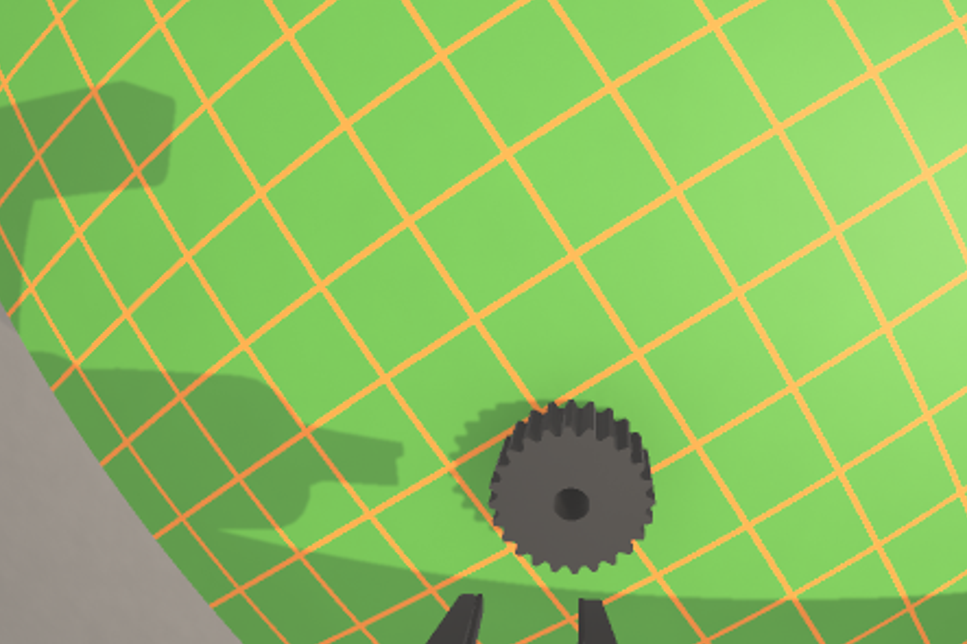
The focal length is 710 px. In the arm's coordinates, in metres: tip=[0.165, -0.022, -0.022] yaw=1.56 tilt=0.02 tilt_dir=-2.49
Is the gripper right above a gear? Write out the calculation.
Gear: at (572, 463)
Spot straight below the gripper: (550, 474)
Gap right in the picture ≈ 0.006 m
Gap up in the picture ≈ 0.003 m
Picture right, in the arm's axes = (cos(yaw), sin(yaw)) = (cos(1.56), sin(1.56)) = (0.011, 1.000)
Picture up, in the arm's axes = (-sin(yaw), cos(yaw)) = (-1.000, 0.011)
Move = gap right × picture right + gap up × picture up = 0.006 × (0.011, 1.000) + 0.003 × (-1.000, 0.011) = (-0.003, 0.006) m
Target = tip + move = (0.165, -0.022) + (-0.003, 0.006) = (0.162, -0.016) m
Distance to move = √((-0.003)² + 0.006²) = 0.007 m
Lined up (within 0.02 m)? 0.007 < 0.02, so yes
